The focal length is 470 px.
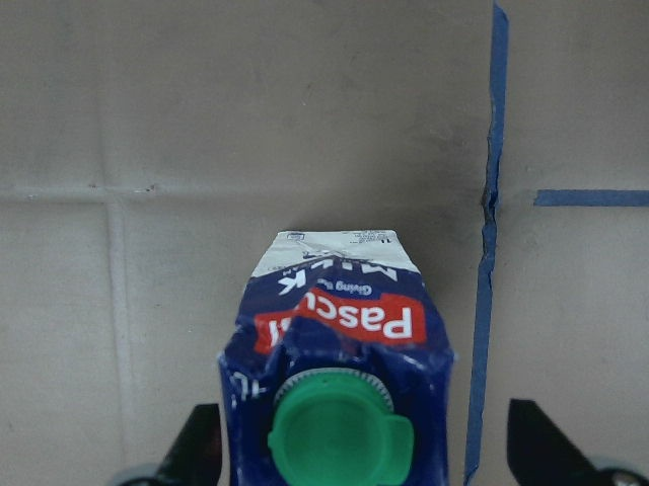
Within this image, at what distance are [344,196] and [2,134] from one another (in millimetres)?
212

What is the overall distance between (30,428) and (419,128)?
1.067 feet

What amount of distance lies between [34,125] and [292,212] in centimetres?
16.4

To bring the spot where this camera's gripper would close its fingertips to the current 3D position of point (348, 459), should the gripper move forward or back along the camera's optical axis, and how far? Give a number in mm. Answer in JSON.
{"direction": "back", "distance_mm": 48}

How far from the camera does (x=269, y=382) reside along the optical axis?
118 millimetres

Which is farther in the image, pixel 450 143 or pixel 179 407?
pixel 179 407

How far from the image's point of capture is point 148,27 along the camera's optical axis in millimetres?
274

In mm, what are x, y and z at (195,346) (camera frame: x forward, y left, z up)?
(308, 85, -67)

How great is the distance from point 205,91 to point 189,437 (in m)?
0.214

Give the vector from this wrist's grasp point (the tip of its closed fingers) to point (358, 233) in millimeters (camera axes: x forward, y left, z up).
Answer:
(123, -7, 65)

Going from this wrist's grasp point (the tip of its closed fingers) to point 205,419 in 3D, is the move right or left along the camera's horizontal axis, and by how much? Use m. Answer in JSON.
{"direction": "left", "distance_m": 0.047}

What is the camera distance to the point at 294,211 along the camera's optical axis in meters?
0.292

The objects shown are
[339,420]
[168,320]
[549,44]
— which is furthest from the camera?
[168,320]

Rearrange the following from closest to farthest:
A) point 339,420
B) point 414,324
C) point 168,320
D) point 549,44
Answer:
point 339,420, point 414,324, point 549,44, point 168,320

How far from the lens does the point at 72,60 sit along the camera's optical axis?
278 millimetres

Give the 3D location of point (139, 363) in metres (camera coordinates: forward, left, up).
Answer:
(0.310, 0.123, -0.079)

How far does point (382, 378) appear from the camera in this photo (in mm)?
121

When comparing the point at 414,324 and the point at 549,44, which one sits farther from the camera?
the point at 549,44

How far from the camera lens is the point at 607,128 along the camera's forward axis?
0.923 feet

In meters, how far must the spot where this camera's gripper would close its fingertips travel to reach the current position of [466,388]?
0.175

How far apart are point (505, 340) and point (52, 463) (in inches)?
12.55

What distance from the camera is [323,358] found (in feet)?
0.391

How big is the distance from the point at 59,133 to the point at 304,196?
15.4 centimetres

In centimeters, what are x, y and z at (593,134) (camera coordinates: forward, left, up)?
(28.2, -16.1, 6.7)

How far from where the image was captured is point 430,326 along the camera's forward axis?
0.437 feet

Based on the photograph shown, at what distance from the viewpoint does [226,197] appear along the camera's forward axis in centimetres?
29.1

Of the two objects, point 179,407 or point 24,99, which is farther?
point 179,407
